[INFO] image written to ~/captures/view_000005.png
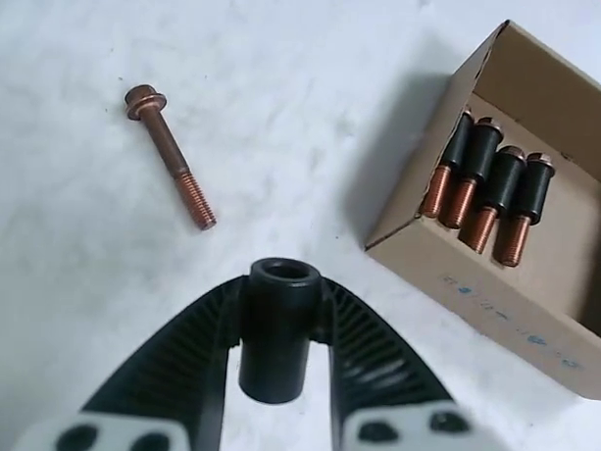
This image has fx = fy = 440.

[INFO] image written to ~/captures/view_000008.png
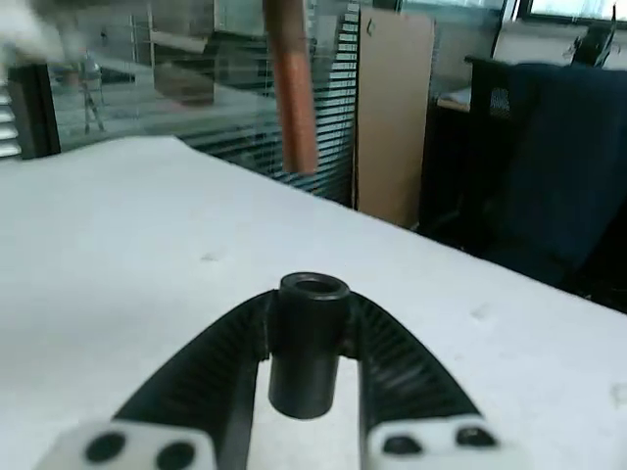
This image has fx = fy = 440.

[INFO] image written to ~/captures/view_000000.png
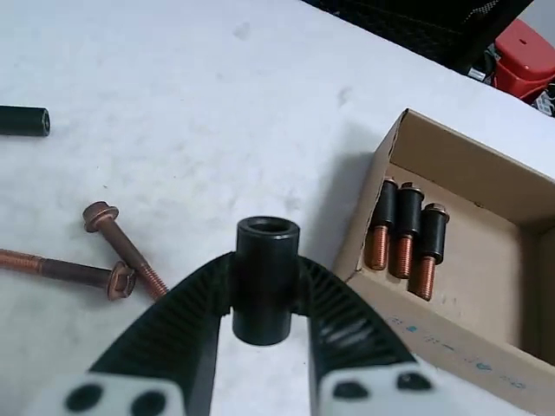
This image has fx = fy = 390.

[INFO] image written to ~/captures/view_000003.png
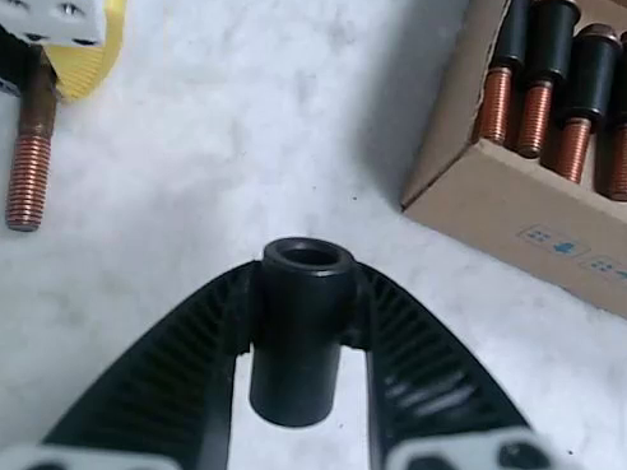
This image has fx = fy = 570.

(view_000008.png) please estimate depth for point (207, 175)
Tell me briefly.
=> Around 61.7 cm.
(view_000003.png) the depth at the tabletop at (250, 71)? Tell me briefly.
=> 20.5 cm or so.
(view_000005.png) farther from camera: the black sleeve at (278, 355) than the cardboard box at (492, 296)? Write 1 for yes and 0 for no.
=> 0
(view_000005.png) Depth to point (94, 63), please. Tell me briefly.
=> It's about 22.9 cm away.
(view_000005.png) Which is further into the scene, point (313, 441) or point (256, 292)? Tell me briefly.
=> Point (313, 441) is further away.
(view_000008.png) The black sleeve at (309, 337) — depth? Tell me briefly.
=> The camera is 11.9 cm from the black sleeve at (309, 337).
